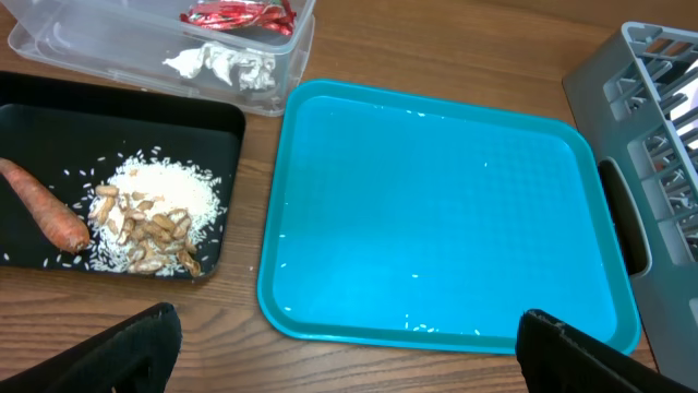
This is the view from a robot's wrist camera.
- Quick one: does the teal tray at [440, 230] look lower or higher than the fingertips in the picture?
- Higher
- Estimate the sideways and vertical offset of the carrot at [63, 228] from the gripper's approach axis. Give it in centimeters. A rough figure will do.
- Left: 25 cm, then down: 9 cm
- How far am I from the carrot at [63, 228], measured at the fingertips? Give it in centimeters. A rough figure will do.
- 32 cm
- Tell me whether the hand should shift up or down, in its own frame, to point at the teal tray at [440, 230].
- Down
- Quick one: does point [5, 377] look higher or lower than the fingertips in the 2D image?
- Lower
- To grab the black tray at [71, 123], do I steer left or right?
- Left
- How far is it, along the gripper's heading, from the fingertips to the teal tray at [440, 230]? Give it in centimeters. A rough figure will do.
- 27 cm
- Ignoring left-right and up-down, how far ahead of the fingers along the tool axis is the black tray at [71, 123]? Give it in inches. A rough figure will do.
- 12 in
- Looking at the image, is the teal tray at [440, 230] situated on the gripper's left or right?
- Right
